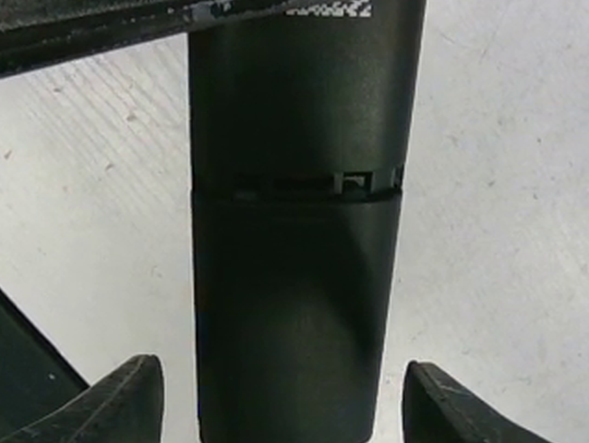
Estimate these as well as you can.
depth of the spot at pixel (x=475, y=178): 30cm
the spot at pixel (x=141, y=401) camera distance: 13cm
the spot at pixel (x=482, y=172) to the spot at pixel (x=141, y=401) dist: 21cm
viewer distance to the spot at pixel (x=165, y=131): 29cm
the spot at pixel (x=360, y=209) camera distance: 13cm
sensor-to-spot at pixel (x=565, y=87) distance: 29cm
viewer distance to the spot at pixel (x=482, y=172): 30cm
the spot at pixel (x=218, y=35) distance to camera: 12cm
